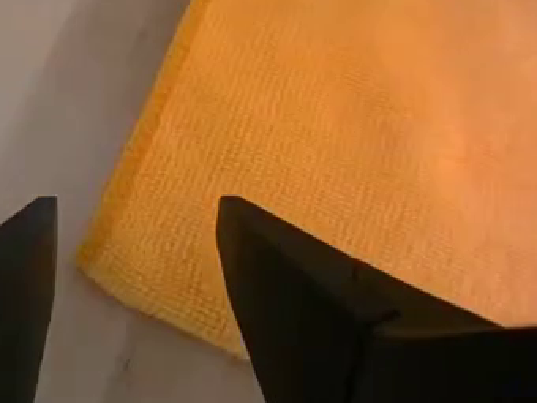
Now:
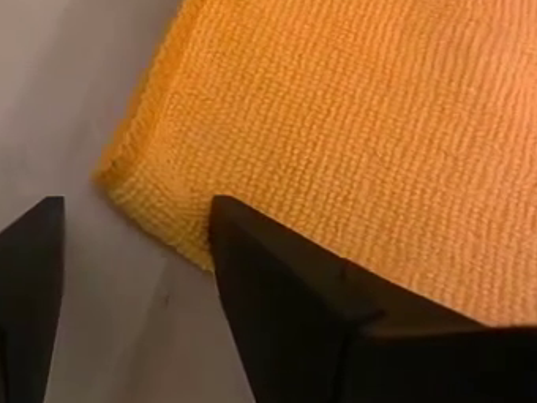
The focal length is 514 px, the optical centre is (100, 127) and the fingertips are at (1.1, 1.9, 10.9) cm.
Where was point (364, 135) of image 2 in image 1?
[312, 211]
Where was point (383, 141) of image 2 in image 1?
[328, 216]
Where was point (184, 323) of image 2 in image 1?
[152, 383]
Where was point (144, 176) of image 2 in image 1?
[120, 253]
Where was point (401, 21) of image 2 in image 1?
[342, 107]
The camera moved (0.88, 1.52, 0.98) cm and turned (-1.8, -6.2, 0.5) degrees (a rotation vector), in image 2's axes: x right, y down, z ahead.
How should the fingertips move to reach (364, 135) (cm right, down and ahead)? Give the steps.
Match in image 1: (312, 211)
Lens distortion: small
Corrected for the turn = (312, 211) rotated by (1.8, 6.2, -0.5) degrees = (380, 196)
Disparity in y = 196 − 135 = 61 px
Pixels from centre = 196 − 127 = 69 px
Depth = (focal length × move down − pixels from centre × move ahead) / disparity = (514 × 1.52 − 69 × 0.98) / 61 = (781.28 − 67.62) / 61 = 713.66 / 61 = 11.7 cm
Right of the camera = (x − centre x) × depth / focal length = (364 − 100) × 11.7 / 514 = 6.0 cm
Down from the camera = (y − centre y) × depth / focal length = (135 − 127) × 11.7 / 514 = 0.2 cm
Offset = (right, down, depth) − fingertips = (6.0, 0.2, 11.7) − (1.1, 1.9, 10.9) = (4.9, -1.7, 0.8) cm
Would closing now pinch that exact spot? maybe
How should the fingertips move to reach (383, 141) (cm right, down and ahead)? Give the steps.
Match in image 1: (328, 216)
Lens distortion: small
Corrected for the turn = (328, 216) rotated by (1.8, 6.2, -0.5) degrees = (398, 202)
Disparity in y = 202 − 141 = 61 px
Pixels from centre = 202 − 127 = 75 px
Depth = (focal length × move down − pixels from centre × move ahead) / disparity = (514 × 1.52 − 75 × 0.98) / 61 = (781.28 − 73.5) / 61 = 707.78 / 61 = 11.6 cm
Right of the camera = (x − centre x) × depth / focal length = (383 − 100) × 11.6 / 514 = 6.4 cm
Down from the camera = (y − centre y) × depth / focal length = (141 − 127) × 11.6 / 514 = 0.3 cm
Offset = (right, down, depth) − fingertips = (6.4, 0.3, 11.6) − (1.1, 1.9, 10.9) = (5.3, -1.6, 0.7) cm
Would closing now pinch that exact spot? no
